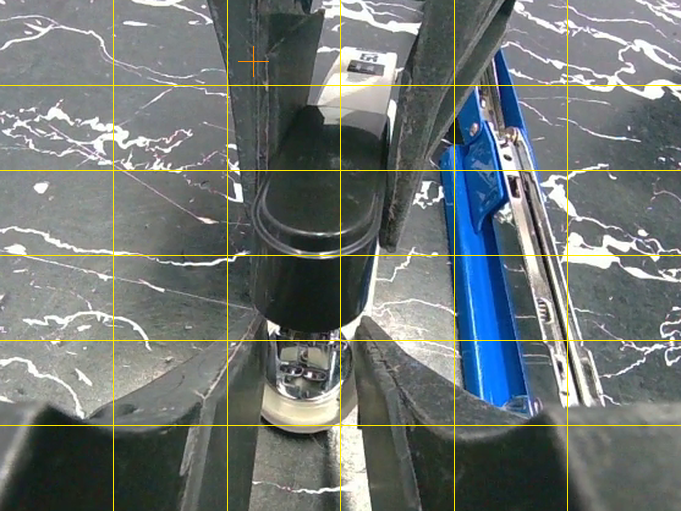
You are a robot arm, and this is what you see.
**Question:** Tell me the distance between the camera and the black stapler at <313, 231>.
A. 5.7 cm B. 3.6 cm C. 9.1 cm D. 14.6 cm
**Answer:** C. 9.1 cm

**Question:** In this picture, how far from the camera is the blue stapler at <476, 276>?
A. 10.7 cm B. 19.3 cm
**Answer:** B. 19.3 cm

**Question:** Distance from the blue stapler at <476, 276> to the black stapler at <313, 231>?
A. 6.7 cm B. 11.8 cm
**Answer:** B. 11.8 cm

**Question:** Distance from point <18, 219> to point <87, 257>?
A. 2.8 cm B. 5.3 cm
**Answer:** A. 2.8 cm

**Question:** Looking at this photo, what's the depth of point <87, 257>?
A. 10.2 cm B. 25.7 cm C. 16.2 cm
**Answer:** C. 16.2 cm

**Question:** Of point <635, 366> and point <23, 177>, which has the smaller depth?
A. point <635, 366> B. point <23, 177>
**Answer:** B. point <23, 177>

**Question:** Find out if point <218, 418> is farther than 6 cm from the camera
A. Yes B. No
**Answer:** A. Yes

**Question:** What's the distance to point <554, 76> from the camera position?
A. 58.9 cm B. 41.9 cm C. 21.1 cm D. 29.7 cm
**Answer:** D. 29.7 cm

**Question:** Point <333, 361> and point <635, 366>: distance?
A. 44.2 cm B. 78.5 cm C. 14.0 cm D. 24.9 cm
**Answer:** C. 14.0 cm

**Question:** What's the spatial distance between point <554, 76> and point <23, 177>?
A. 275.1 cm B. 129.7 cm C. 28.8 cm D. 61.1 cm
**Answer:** C. 28.8 cm

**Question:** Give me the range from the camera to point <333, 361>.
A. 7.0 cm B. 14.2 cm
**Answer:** B. 14.2 cm

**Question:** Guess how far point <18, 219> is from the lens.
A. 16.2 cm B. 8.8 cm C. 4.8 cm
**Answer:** A. 16.2 cm

